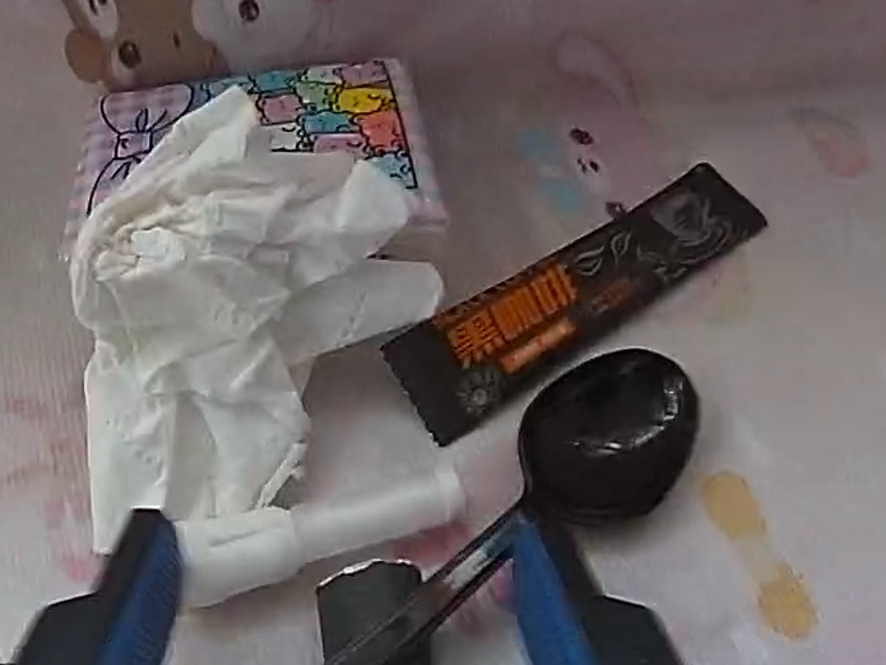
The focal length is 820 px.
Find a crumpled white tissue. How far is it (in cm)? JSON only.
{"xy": [212, 296], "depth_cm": 13.6}
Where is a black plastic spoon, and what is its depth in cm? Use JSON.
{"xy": [464, 571], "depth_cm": 12.4}
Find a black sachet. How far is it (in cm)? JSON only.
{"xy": [573, 303], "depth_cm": 16.0}
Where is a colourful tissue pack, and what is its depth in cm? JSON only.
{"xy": [332, 123], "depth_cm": 16.3}
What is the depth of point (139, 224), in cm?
13.5
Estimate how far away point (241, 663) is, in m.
0.127
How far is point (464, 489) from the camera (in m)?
0.144
